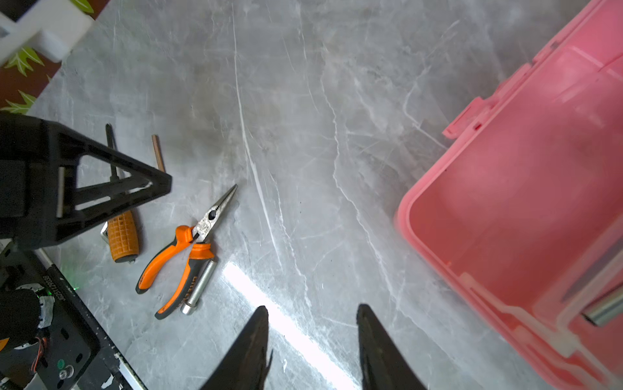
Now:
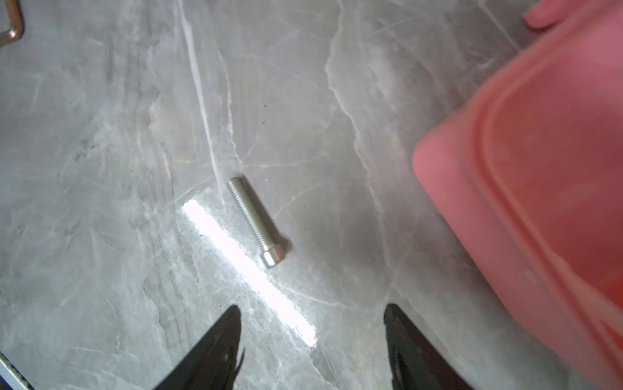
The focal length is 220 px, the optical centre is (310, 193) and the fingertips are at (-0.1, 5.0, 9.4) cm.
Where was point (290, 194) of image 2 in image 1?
[321, 254]
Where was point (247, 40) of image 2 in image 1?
[287, 167]
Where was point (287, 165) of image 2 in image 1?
[317, 236]
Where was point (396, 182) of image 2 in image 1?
[386, 237]
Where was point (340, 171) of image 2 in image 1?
[350, 235]
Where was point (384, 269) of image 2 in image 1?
[390, 297]
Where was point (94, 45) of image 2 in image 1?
[203, 183]
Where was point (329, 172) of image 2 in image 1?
[343, 236]
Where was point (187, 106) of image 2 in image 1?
[255, 208]
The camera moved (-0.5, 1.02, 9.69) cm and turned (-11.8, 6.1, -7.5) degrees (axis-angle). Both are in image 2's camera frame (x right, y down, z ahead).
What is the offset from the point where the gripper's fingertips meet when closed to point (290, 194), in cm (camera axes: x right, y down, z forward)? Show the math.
In image 1: (321, 254)
Lens distortion: small, but non-square pixels can throw off triangulation
Depth ≈ 15.1 cm
Right of the camera = (x - centre x) · depth / focal length = (290 - 310) · 15.1 / 220 = -1.4 cm
Down from the camera = (y - centre y) · depth / focal length = (194 - 193) · 15.1 / 220 = 0.1 cm
Offset = (right, down, depth) - fingertips = (-1.4, 0.1, 15.1) - (-0.1, 5.0, 9.4) = (-1.3, -4.9, 5.7) cm
Between the fingers? no
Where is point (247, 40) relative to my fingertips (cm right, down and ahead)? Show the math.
In image 1: (287, 167)
Lens distortion: small, but non-square pixels can throw off triangulation
Depth ≈ 14.8 cm
Right of the camera ≈ -4.3 cm
Down from the camera ≈ -9.7 cm
Offset = (right, down, depth) - fingertips = (-4.3, -9.7, 14.8) - (-0.1, 5.0, 9.4) = (-4.2, -14.7, 5.4) cm
Between the fingers? no
